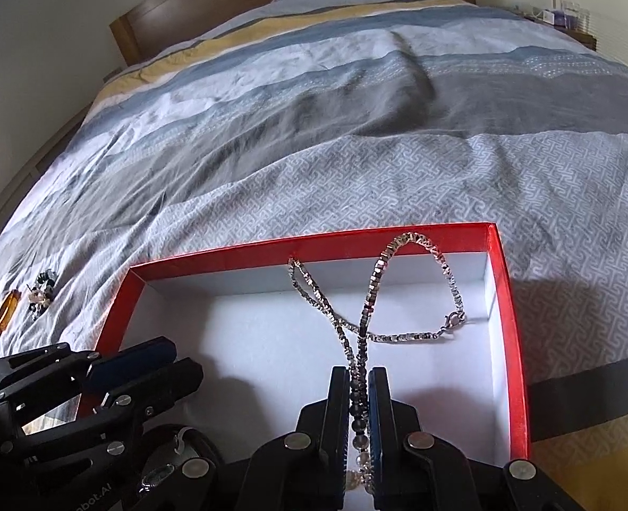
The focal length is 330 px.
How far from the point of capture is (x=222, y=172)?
0.286 metres

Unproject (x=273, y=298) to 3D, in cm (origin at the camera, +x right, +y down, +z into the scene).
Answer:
(-2.1, 2.2, 16.9)

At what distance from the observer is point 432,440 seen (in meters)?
0.069

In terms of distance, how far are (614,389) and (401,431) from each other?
0.317 feet

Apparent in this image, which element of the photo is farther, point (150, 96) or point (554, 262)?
point (150, 96)

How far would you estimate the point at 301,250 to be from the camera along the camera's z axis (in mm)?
145

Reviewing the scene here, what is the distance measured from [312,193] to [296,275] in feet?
0.246

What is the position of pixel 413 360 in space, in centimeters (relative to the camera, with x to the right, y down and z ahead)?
(4.1, 4.4, 12.7)

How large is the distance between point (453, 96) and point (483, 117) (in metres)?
0.056

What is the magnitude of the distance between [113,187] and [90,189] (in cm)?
10.3

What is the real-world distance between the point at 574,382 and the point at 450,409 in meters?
0.054

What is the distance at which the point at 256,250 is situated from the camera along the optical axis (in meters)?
0.150

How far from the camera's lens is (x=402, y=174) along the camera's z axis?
19.9 cm

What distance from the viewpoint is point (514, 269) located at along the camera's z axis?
0.438 feet

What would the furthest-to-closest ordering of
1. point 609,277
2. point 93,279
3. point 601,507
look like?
1. point 93,279
2. point 609,277
3. point 601,507

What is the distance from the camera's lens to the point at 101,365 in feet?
0.442

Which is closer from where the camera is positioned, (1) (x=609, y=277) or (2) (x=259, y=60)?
(1) (x=609, y=277)

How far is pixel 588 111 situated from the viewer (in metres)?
0.201

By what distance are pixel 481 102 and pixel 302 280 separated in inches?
9.13

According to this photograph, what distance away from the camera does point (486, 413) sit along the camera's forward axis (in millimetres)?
102

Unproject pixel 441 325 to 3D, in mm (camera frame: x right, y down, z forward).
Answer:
(55, 30, 131)

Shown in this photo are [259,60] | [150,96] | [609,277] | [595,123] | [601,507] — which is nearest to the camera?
[601,507]
